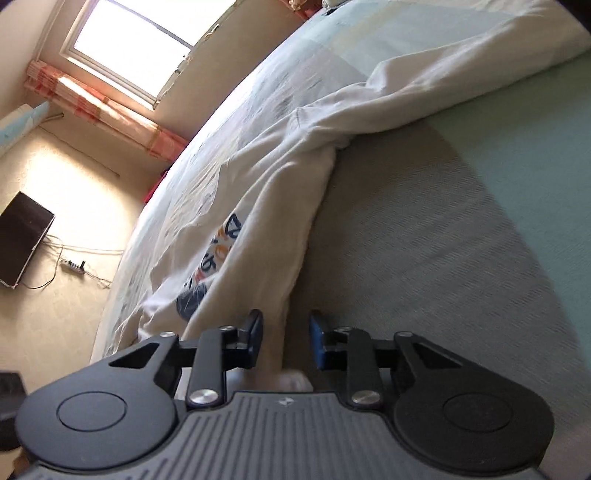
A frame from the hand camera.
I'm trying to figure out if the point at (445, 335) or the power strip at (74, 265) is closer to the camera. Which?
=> Should be the point at (445, 335).
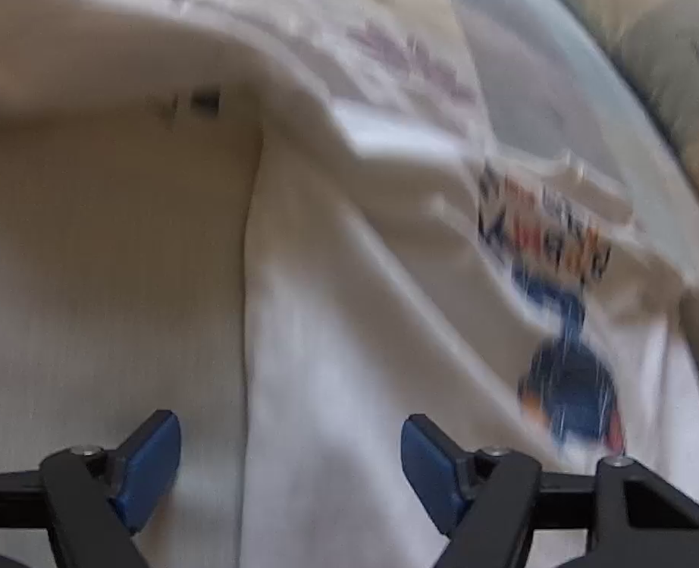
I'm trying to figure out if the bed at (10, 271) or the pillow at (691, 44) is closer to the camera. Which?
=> Should be the bed.
